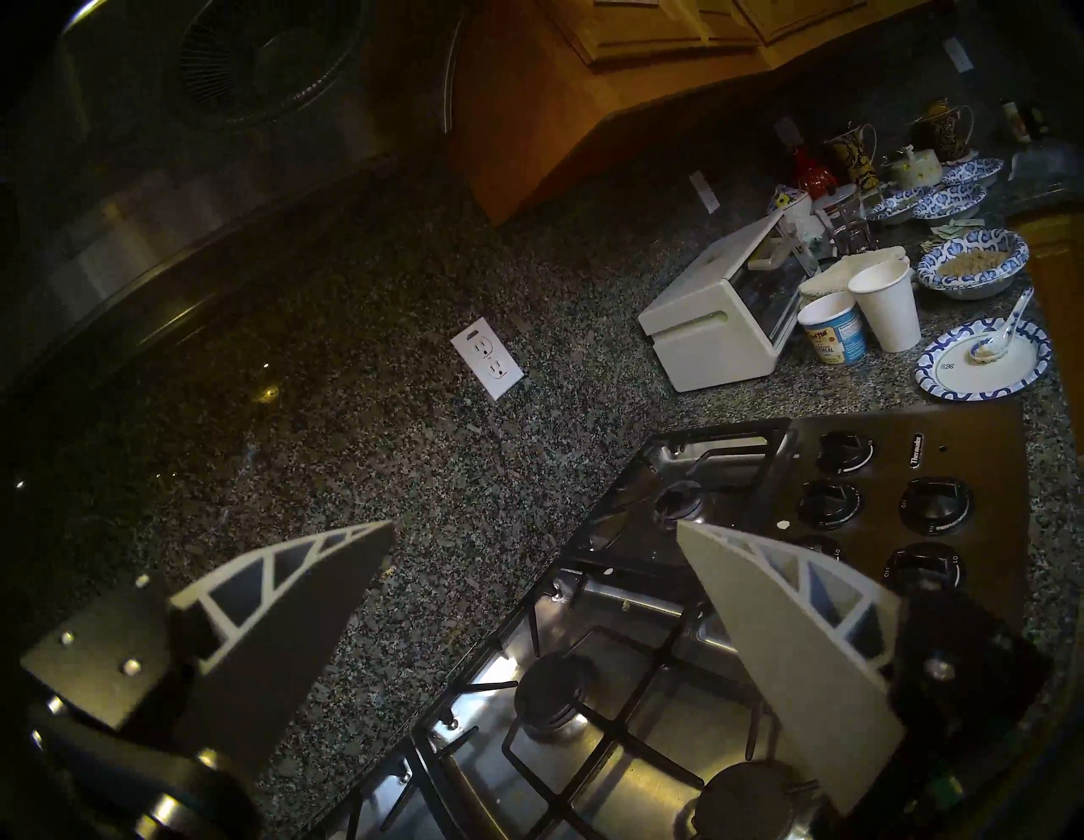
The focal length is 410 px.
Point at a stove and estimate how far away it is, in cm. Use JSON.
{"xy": [607, 716], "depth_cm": 34.3}
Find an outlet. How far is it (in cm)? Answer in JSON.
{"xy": [479, 345], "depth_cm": 62.3}
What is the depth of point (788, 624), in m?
0.067
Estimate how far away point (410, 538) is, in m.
0.538
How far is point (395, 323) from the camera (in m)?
0.558
